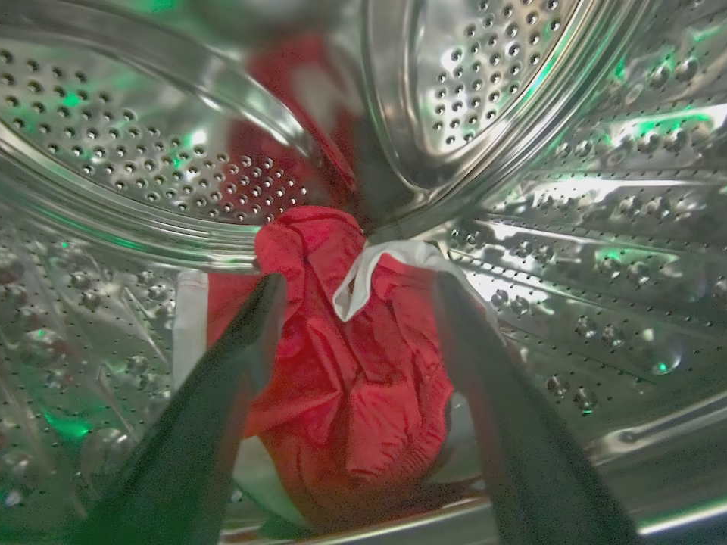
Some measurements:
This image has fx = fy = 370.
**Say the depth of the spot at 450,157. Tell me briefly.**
Roughly 366 mm.

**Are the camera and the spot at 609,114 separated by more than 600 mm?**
nope

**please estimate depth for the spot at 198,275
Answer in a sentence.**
The camera is 326 mm from the spot at 198,275.

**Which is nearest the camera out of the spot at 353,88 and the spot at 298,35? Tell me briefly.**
The spot at 298,35, by the look of it.

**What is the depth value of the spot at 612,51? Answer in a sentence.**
Its depth is about 274 mm.

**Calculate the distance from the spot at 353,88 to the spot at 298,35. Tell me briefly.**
Roughly 61 mm in a straight line.

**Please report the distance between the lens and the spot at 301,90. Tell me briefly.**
About 314 mm.

